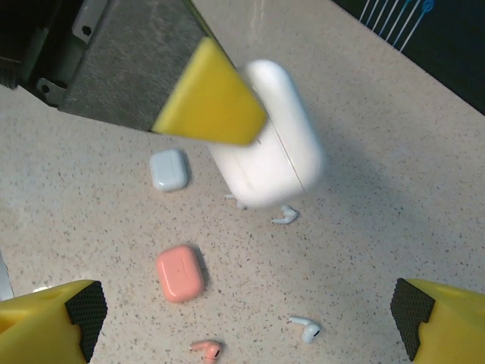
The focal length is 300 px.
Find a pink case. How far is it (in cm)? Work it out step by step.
Location: (177, 265)
Endpoints: (170, 249), (187, 300)
Size in pixels = √((187 − 170)² + (300 − 249)²) = 54 px
Actual size ≈ 5.8 cm
Depth = focal length × actual size / size in pixels = 300 × 5.8 / 54 = 32.2 cm
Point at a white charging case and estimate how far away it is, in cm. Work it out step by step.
Location: (267, 172)
Endpoints: (214, 158), (306, 113)
Size in pixels = √((306 − 214)² + (158 − 113)²) = 102 px
Actual size ≈ 4.3 cm
Depth = focal length × actual size / size in pixels = 300 × 4.3 / 102 = 12.6 cm
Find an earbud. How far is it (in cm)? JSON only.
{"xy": [312, 329], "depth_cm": 30.3}
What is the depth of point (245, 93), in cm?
10.3
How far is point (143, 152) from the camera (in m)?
0.416
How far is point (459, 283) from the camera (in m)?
0.349
